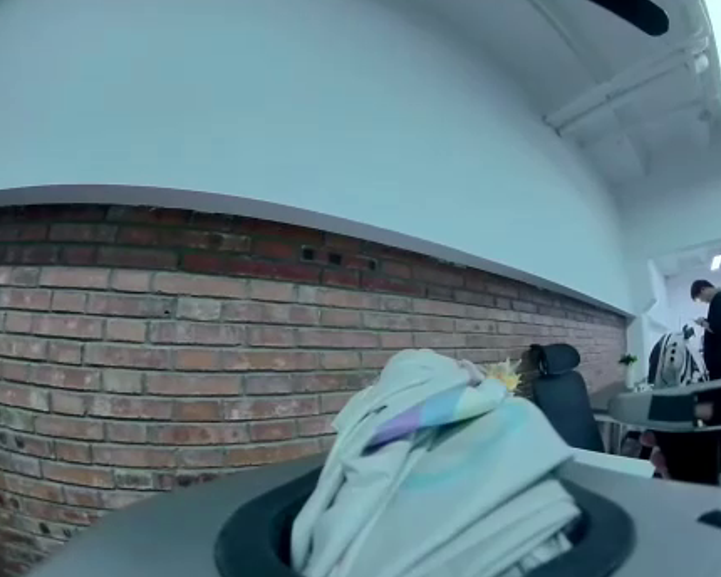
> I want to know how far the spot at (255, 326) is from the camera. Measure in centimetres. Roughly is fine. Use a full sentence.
The estimated depth of the spot at (255, 326) from the camera is 65 cm.
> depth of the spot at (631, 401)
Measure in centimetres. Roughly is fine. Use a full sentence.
The camera sees the spot at (631, 401) at a depth of 11 cm.
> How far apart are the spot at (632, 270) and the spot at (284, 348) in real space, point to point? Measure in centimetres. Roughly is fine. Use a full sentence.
The actual distance between the spot at (632, 270) and the spot at (284, 348) is close to 353 cm.
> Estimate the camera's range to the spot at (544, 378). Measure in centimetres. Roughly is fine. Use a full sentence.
Looking through the camera, the spot at (544, 378) is about 87 cm away.
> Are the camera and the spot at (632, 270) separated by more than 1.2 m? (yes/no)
Yes
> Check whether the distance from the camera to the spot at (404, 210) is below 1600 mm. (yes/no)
Yes
